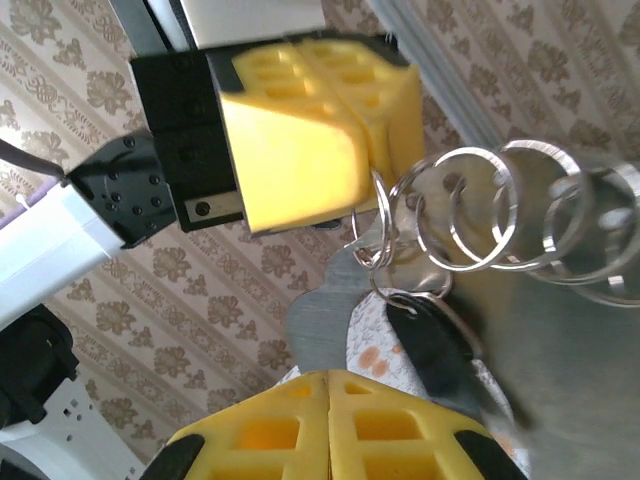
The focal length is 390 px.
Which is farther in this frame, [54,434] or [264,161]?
[54,434]

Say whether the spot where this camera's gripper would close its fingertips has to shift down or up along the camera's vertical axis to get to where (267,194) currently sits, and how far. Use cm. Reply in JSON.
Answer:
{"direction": "up", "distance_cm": 4.6}

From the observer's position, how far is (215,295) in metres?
0.743

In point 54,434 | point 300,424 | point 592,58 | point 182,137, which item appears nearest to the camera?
point 300,424

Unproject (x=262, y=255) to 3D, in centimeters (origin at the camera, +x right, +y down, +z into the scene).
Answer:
(-11.5, 3.0, 74.9)

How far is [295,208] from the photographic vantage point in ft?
0.290

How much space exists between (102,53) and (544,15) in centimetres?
64.9

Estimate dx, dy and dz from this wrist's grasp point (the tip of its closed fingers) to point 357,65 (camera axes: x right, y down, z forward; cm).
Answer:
(0.8, -8.2, 1.0)

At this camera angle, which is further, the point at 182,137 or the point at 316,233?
the point at 316,233

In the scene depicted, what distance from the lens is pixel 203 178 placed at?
0.497 feet

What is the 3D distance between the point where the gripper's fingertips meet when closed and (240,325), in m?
0.706

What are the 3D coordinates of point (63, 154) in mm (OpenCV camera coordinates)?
(-427, -140, 636)

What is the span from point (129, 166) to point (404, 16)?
2.098 ft

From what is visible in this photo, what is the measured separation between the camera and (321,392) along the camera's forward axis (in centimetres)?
7.7

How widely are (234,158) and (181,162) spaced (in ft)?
0.212

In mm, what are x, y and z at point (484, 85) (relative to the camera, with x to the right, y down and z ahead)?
(287, -273, 687)

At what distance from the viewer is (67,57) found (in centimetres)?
60.9

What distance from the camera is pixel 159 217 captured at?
239 millimetres

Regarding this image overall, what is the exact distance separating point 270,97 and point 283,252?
67.3 cm

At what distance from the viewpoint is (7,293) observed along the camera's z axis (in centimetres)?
27.0

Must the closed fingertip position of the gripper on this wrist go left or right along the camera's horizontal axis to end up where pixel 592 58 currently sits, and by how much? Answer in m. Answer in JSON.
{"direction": "right", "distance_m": 0.339}

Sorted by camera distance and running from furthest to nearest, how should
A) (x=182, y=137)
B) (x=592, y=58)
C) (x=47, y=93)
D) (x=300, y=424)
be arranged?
1. (x=47, y=93)
2. (x=592, y=58)
3. (x=182, y=137)
4. (x=300, y=424)

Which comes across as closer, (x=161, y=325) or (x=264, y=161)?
(x=264, y=161)

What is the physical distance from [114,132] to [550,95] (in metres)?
0.697

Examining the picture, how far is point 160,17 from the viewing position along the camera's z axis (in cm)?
19.5

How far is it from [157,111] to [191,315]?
661 mm

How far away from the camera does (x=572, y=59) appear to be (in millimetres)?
510
